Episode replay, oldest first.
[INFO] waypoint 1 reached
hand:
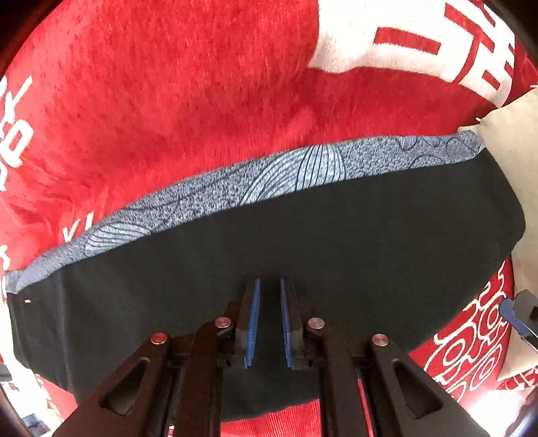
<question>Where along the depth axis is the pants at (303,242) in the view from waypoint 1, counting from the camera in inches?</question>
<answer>5.6 in</answer>
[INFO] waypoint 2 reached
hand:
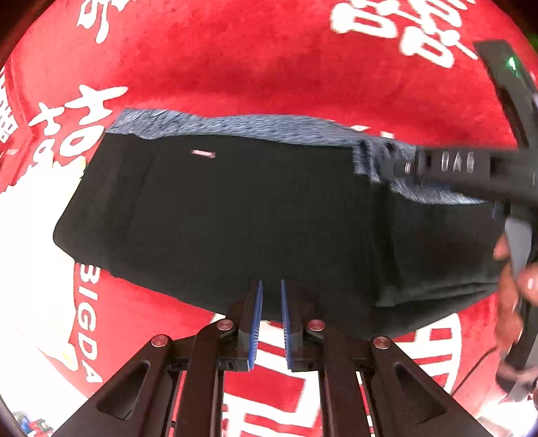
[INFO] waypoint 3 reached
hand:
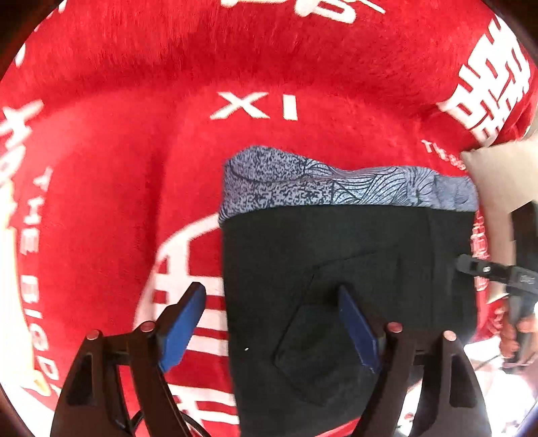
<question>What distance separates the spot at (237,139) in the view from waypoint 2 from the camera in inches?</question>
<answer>8.1 in</answer>
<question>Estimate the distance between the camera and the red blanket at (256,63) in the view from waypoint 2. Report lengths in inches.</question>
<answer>8.5 in</answer>
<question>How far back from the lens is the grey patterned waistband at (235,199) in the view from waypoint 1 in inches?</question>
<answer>6.0 in</answer>
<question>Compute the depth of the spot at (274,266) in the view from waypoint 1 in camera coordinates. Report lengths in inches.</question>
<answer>5.4 in</answer>
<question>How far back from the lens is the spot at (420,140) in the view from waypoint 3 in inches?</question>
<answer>10.7 in</answer>
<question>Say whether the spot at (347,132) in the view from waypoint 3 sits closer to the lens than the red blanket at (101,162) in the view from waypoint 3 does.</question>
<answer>nope</answer>
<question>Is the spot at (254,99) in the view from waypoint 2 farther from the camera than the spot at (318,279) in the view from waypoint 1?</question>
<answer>yep</answer>
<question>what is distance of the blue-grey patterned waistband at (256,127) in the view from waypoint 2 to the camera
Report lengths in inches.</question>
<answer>8.2 in</answer>
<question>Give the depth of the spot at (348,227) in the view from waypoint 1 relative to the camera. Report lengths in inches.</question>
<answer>5.7 in</answer>
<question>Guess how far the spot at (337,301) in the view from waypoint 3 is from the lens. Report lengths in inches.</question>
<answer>4.2 in</answer>
